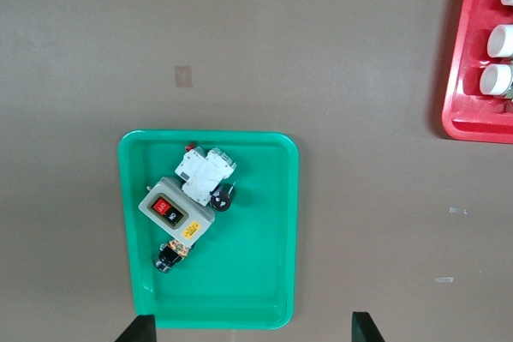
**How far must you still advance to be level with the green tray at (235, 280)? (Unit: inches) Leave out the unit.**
15.6

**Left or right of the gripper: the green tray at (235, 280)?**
left

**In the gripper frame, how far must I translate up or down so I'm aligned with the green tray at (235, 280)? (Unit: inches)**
down: 4.8

